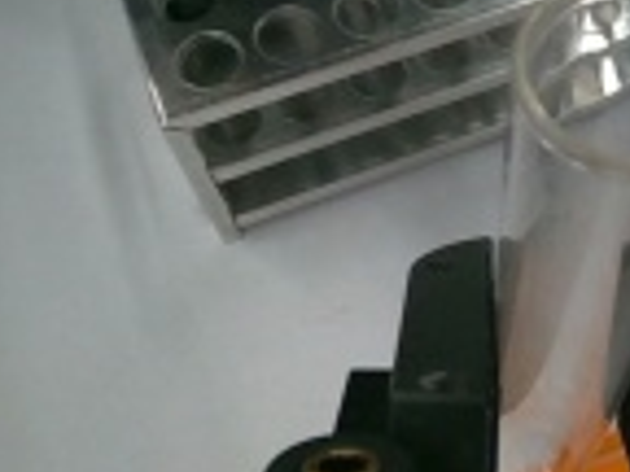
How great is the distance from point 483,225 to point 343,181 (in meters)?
0.049

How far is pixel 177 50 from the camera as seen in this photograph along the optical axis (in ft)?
0.899

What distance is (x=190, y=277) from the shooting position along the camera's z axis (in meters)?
0.324

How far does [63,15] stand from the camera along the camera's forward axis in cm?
38.2

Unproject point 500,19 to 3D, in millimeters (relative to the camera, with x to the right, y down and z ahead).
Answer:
(54, -62, 268)

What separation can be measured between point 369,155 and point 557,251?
252 mm

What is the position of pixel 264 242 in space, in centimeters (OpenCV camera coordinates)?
(-1.5, 0.2, 32.6)

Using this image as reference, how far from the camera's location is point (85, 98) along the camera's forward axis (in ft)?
1.192

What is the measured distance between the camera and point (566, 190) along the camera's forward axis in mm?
62

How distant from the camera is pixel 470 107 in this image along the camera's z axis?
32.0 centimetres

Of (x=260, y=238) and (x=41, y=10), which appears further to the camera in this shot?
(x=41, y=10)

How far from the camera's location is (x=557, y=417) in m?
0.092

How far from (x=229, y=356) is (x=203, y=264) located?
0.034 metres

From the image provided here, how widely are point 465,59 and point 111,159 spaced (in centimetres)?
13.3

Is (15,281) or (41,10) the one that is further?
(41,10)

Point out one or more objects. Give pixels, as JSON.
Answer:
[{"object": "clear test tube", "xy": [619, 159]}]

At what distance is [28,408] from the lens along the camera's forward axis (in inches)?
12.29
